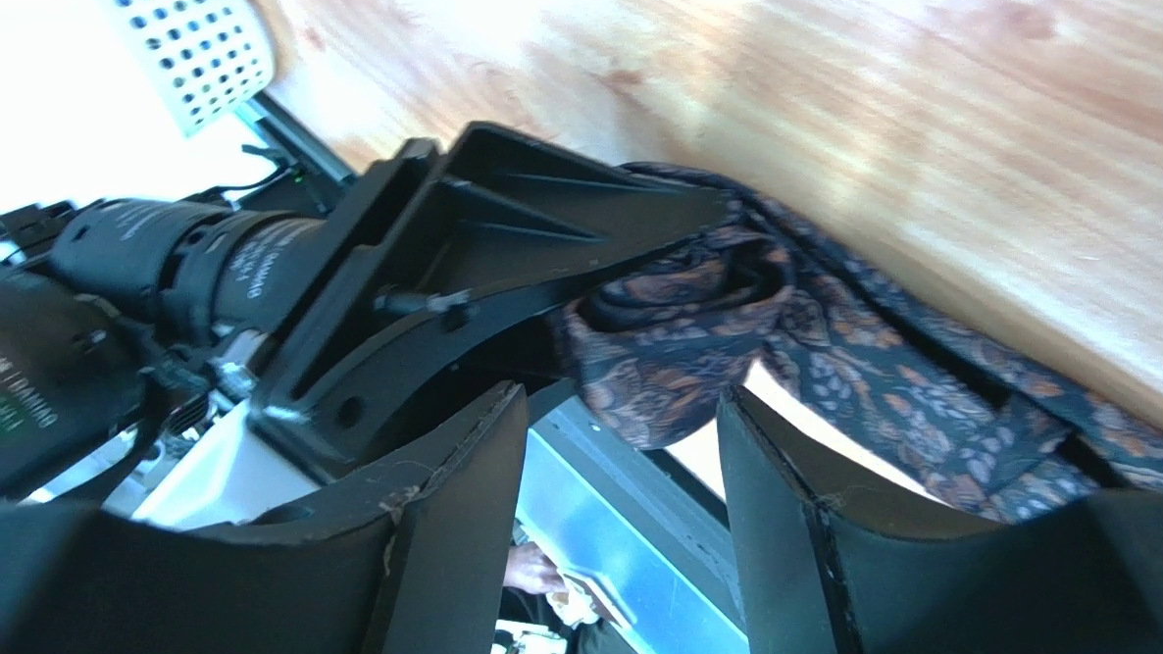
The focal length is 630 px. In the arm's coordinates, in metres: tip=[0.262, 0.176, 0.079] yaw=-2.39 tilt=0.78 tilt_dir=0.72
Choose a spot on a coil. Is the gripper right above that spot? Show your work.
Coil: at (692, 323)
Spot straight below the gripper: (762, 271)
Error right in the image: about -0.004 m
Error up in the image: about -0.006 m
Image right, in the arm's axes = (cos(yaw), sin(yaw)) = (cos(-2.39), sin(-2.39)) = (-0.731, -0.683)
Image up, in the arm's axes = (-sin(yaw), cos(yaw)) = (0.683, -0.731)
Move = error right * image right + error up * image up = -0.004 * (-0.731, -0.683) + (-0.006) * (0.683, -0.731) = (-0.001, 0.007) m
Target = tip + move = (0.262, 0.176) + (-0.001, 0.007) = (0.261, 0.183) m
Length of the move = sqrt((-0.001)^2 + 0.007^2) = 0.007 m
Lined up (within 0.02 m)? 0.007 < 0.02, so yes
